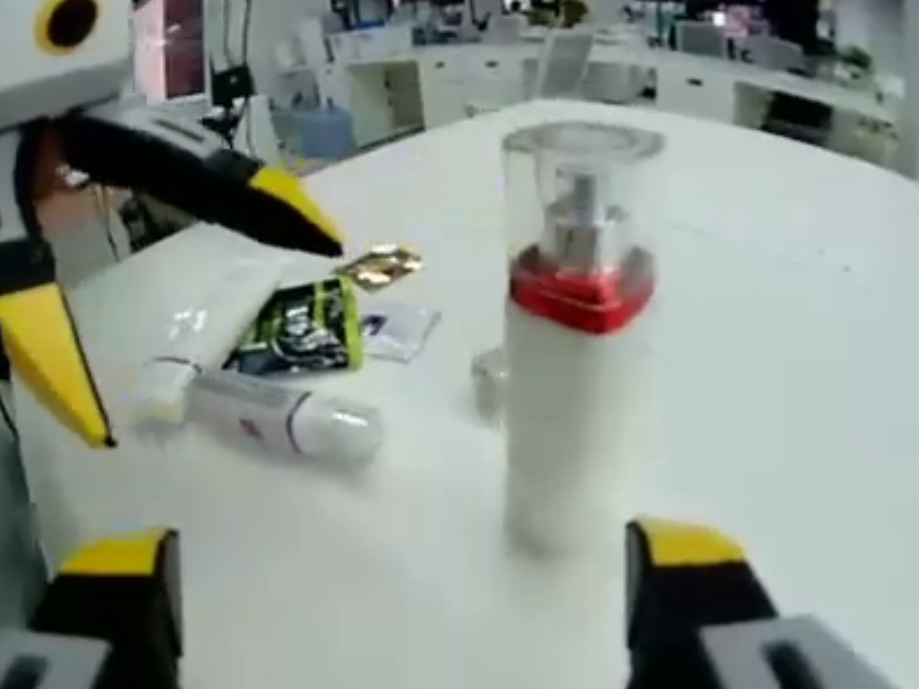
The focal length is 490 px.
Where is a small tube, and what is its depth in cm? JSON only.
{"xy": [291, 420], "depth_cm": 24.4}
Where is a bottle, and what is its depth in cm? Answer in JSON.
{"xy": [580, 178], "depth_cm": 11.6}
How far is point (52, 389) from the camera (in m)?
0.107
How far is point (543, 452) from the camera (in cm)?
15.7
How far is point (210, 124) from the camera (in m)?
0.643
